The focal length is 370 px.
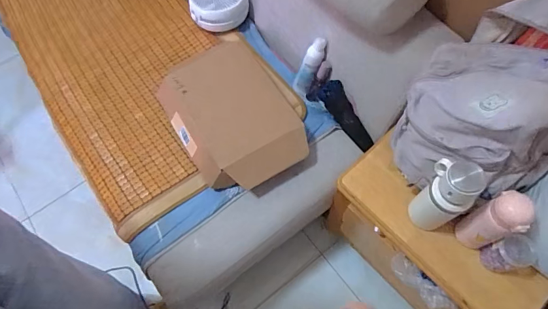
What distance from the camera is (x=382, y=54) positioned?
1.01m

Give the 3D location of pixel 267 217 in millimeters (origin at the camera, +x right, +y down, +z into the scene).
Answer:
(-17, 172, 997)

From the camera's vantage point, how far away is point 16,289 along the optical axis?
1.891 feet

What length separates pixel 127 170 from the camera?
1061 mm

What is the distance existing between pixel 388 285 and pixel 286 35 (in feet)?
2.95

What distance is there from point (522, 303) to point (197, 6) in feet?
3.93

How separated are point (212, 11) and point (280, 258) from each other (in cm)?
89.6

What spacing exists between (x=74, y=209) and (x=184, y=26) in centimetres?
84.6

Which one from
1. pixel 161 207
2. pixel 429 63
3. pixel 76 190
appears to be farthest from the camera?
pixel 76 190

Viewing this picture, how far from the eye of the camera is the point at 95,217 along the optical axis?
57.54 inches

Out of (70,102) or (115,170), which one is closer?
(115,170)

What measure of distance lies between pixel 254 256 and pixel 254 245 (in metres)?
0.04

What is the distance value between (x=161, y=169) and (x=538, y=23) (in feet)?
3.08

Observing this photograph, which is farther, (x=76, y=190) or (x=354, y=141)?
(x=76, y=190)

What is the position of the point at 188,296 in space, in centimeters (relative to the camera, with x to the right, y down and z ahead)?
(-22.3, 37.0, 95.6)

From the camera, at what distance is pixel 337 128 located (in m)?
1.08

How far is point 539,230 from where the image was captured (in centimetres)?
73.0

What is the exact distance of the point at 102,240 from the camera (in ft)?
4.62

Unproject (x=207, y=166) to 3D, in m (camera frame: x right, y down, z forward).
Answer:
(-0.187, 0.034, 1.027)

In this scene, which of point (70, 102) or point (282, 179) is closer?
point (282, 179)

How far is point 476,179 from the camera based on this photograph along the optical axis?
0.63 meters

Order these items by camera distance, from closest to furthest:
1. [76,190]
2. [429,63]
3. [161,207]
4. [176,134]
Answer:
[429,63] < [161,207] < [176,134] < [76,190]

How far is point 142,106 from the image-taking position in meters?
1.17
